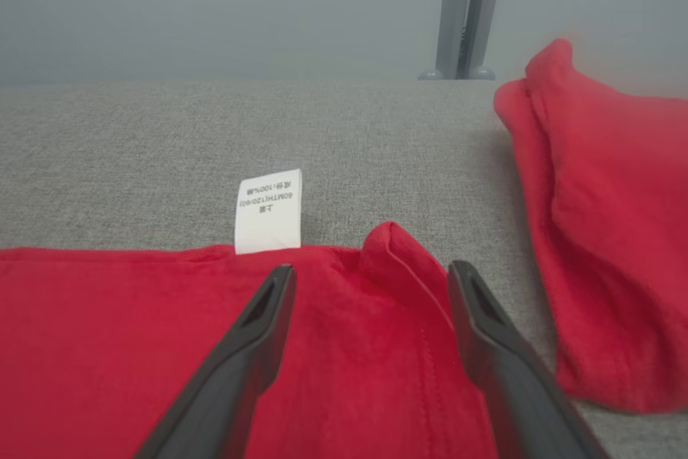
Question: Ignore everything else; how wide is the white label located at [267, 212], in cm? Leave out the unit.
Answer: 2.5

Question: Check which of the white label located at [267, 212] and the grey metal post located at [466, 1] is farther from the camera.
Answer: grey metal post

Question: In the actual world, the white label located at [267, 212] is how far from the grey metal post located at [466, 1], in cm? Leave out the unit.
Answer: 50.2

